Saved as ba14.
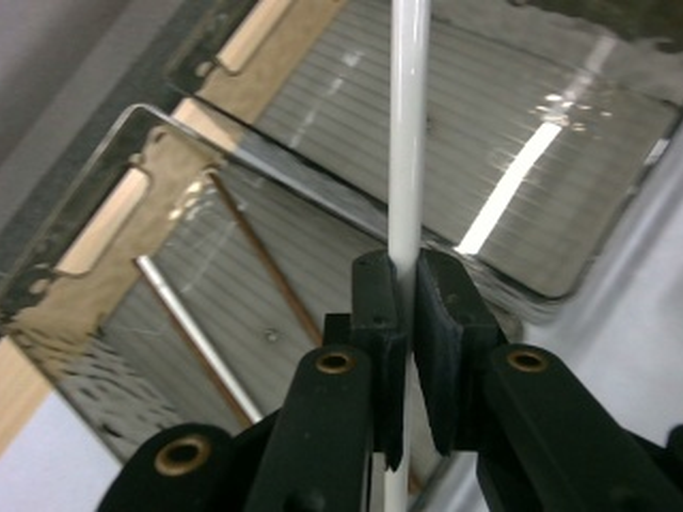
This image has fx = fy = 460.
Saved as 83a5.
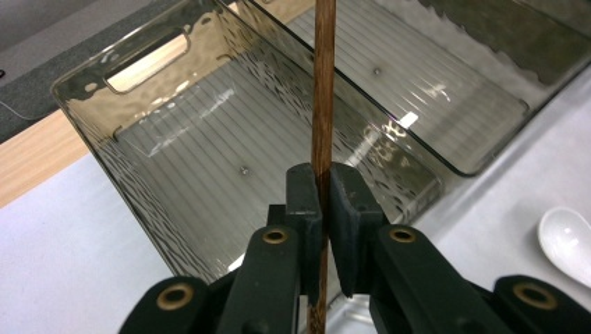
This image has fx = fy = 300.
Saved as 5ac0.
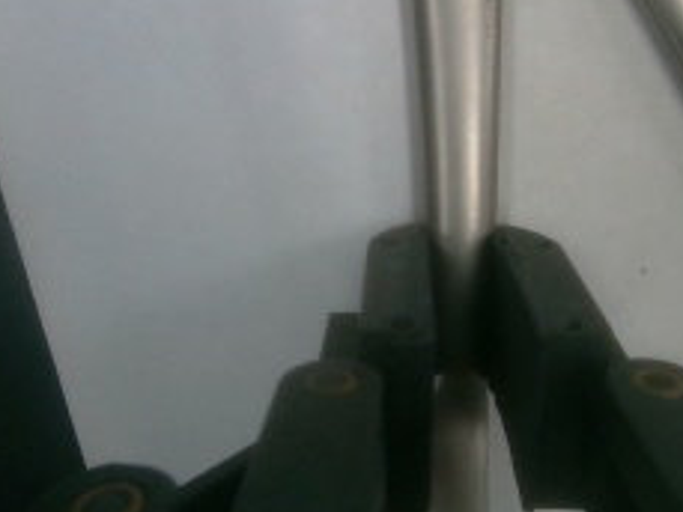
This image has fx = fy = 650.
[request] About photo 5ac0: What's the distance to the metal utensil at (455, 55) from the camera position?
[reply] 84 millimetres
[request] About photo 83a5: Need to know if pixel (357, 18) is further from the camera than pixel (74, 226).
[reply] yes
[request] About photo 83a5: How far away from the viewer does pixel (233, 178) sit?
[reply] 273 millimetres
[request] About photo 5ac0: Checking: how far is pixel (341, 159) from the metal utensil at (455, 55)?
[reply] 29 millimetres
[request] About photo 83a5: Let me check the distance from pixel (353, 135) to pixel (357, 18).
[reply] 174 millimetres
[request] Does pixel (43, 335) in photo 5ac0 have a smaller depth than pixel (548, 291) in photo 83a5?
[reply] no
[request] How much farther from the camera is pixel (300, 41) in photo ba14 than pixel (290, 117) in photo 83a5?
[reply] 57 millimetres
